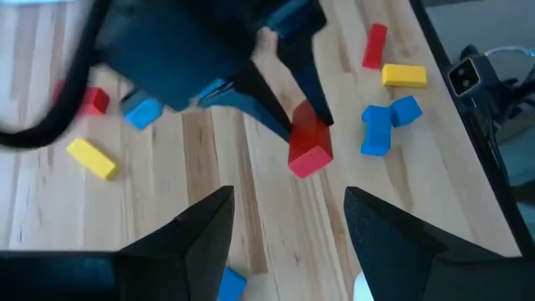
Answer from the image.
> If someone wrongly assumed the yellow block @ 84,151 and the red block @ 311,147 were equally far from the camera, would they overestimate or underestimate how big the red block @ 311,147 is compared with the yellow block @ 84,151?
Overestimate.
> In standard pixel coordinates, does the blue block @ 405,109 have a smaller x-coordinate than the yellow block @ 84,151?
No.
> If a wiper moved rightward across the whole photo, which would it pass later, the red block @ 311,147 or the yellow block @ 84,151?
The red block.
> Which side of the image, right or left, is nearer to the blue block @ 405,109?
Right.
> First claim: the red block @ 311,147 is closer to the camera than the blue block @ 405,109. Second claim: the blue block @ 405,109 is closer to the camera than the red block @ 311,147. Which should be accepted, the first claim or the second claim?
The first claim.
